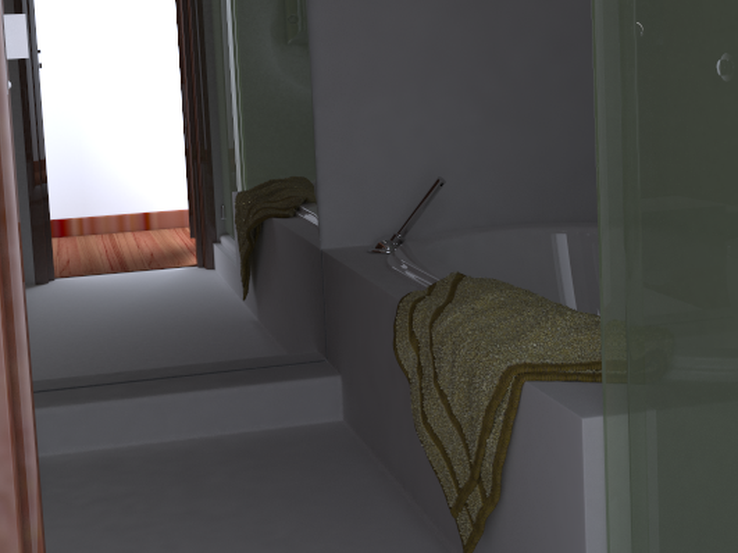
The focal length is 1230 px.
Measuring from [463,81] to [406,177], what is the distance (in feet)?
1.07

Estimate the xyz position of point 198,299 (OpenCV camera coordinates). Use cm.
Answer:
(-48, 6, 344)

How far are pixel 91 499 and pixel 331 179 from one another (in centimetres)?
113

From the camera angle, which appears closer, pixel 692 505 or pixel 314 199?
pixel 692 505

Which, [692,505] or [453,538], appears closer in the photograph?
[692,505]

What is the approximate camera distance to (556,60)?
3621mm

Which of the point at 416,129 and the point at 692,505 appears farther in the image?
the point at 416,129

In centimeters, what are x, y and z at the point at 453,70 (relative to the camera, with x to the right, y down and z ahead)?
(25, -60, 355)

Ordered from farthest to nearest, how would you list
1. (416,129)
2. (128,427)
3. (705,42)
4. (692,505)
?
1. (416,129)
2. (128,427)
3. (692,505)
4. (705,42)

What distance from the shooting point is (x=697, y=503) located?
1.66 m

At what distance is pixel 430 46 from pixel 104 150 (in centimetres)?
97

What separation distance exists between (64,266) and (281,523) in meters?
1.05

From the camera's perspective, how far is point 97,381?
3.41 metres

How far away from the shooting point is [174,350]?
11.3 ft

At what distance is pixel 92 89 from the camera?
10.7 feet

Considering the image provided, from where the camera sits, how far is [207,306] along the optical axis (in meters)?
3.45

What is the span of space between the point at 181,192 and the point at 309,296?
473 mm

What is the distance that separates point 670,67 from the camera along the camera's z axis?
1599 mm

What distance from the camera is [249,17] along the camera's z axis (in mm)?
3350

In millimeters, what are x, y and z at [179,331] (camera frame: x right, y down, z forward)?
(-527, 152, 3443)

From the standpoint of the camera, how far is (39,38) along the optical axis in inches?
127

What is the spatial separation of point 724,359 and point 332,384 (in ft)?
6.41

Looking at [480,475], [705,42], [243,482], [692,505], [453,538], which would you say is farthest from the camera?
[243,482]
